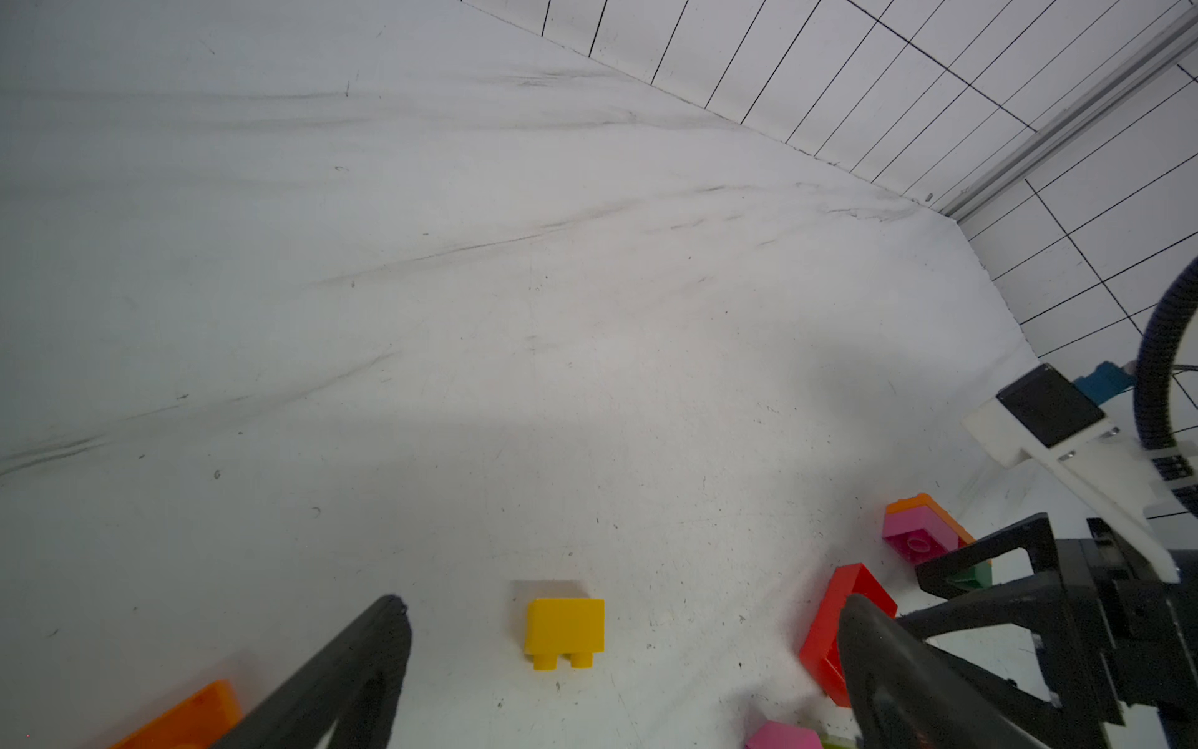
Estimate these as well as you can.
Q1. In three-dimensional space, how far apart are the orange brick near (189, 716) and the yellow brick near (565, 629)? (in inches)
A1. 4.6 in

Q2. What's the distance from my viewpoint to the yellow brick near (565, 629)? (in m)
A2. 0.176 m

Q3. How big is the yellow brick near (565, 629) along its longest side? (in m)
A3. 0.034 m

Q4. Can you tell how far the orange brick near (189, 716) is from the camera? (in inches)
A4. 4.9 in

